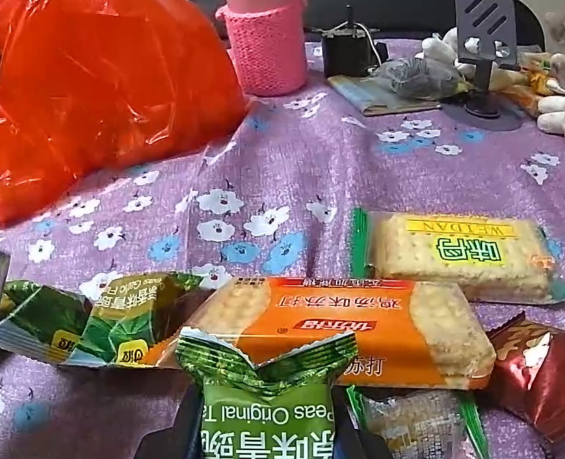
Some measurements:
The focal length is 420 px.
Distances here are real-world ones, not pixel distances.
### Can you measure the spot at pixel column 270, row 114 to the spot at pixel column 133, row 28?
15.0 cm

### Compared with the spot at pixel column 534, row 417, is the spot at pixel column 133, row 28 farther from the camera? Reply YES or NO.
YES

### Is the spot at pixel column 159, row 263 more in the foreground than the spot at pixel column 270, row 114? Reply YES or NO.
YES

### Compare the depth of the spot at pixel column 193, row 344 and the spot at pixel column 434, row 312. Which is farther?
the spot at pixel column 434, row 312

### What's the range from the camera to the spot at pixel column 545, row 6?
126.7 cm

